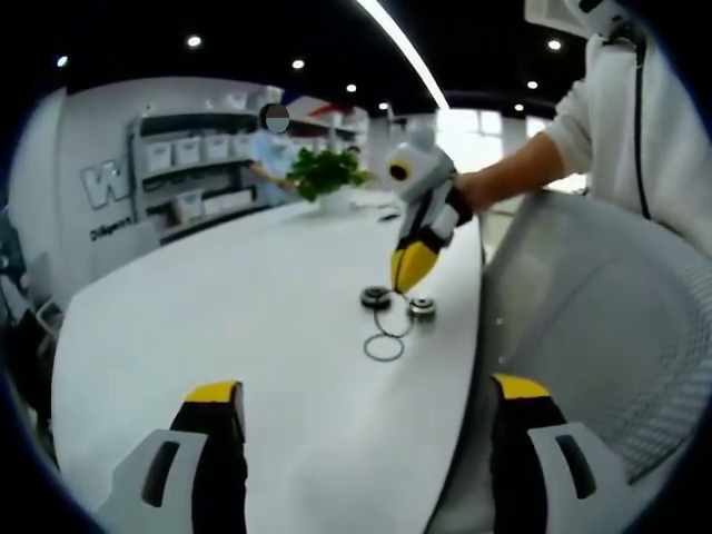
Give the depth of the surface at [195, 188] relative to the camera.
[a] 83 inches
[b] 208 inches
[c] 132 inches
a
Give the depth of the surface at [293, 287] relative to the camera.
[a] 15 inches
[b] 10 inches
[c] 24 inches
a
Give the depth of the surface at [305, 338] relative to the camera.
[a] 11 inches
[b] 5 inches
[c] 3 inches
a
Give the depth of the surface at [494, 90] relative to the camera.
[a] 116 inches
[b] 168 inches
[c] 246 inches
a
